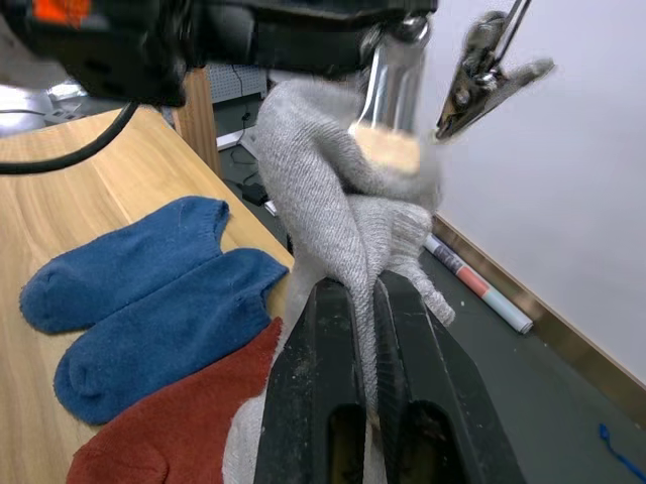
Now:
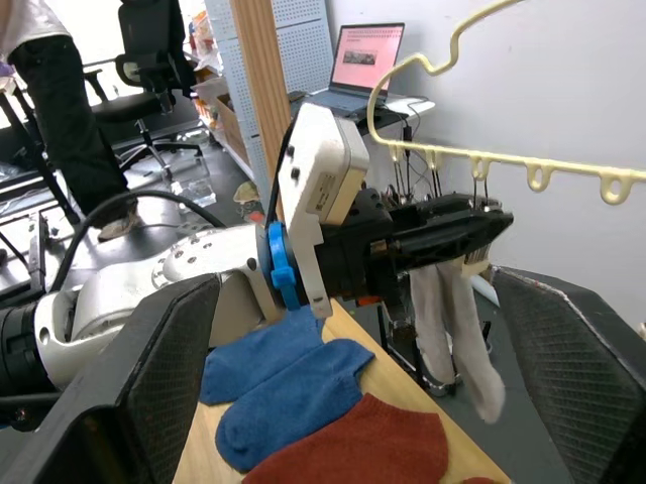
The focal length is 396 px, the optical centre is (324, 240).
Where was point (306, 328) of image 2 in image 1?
[199, 233]
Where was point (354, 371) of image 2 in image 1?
[261, 290]
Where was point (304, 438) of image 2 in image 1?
[188, 376]
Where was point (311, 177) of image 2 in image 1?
out of view
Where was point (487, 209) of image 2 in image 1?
moved
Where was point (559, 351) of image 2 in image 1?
on the gripper
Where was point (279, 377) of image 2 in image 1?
[156, 296]
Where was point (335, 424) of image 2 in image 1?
[232, 356]
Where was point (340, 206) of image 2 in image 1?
out of view
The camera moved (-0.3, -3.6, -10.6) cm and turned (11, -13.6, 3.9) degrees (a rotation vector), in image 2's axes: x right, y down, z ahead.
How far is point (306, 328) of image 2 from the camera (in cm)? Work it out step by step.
In image 1: (199, 233)
Lens distortion: small
With the camera's turn undone = (199, 233) rotated by (-11, 13.6, -3.9) degrees = (298, 314)
Parallax in y = 314 - 328 = -14 px
Pixels from centre = 314 - 240 = 74 px
Depth = (focal length * move down - pixels from centre * move ahead) / parallax = (396 * (-3.6) - 74 * (-10.6)) / (-14) = (-1425.6 - (-784.4)) / (-14) = -641.2 / (-14) = 45.8 cm
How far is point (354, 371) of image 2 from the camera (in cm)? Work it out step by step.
In image 1: (261, 290)
Lens distortion: small
With the camera's turn undone = (261, 290) rotated by (-11, 13.6, -3.9) degrees = (361, 371)
Parallax in x = 361 - 354 = 7 px, too small to triangulate
Depth by eye ≈ 40.3 cm
